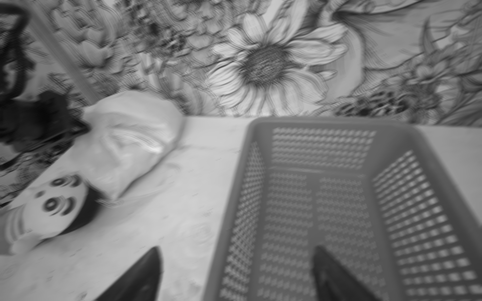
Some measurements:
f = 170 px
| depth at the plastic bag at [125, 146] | 36.3 centimeters |
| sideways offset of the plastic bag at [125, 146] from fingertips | left 24.1 centimeters |
